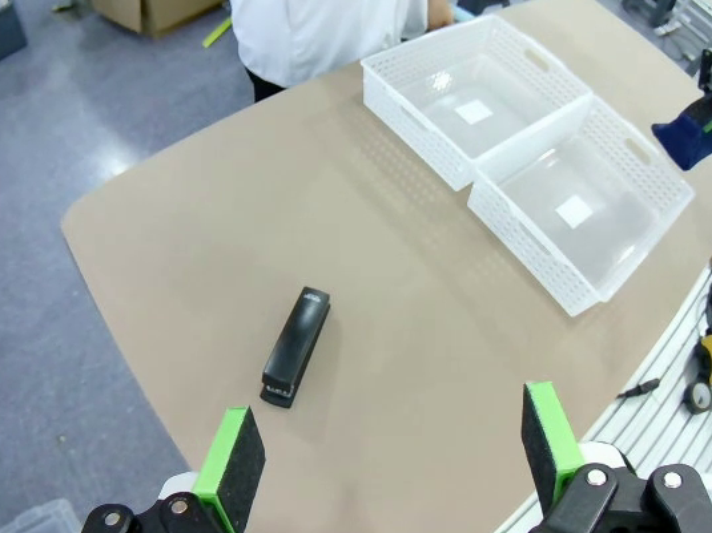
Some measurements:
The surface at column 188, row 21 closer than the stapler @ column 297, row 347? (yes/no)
no
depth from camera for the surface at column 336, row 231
About 56.1 cm from the camera.
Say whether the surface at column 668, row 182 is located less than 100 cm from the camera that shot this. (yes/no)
yes
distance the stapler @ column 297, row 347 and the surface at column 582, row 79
Approximately 70.9 cm.
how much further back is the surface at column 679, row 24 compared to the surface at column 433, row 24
Looks like 179.3 cm.
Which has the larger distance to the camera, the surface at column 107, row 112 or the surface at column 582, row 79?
the surface at column 107, row 112
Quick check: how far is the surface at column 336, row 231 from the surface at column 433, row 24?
Close to 61.9 cm.
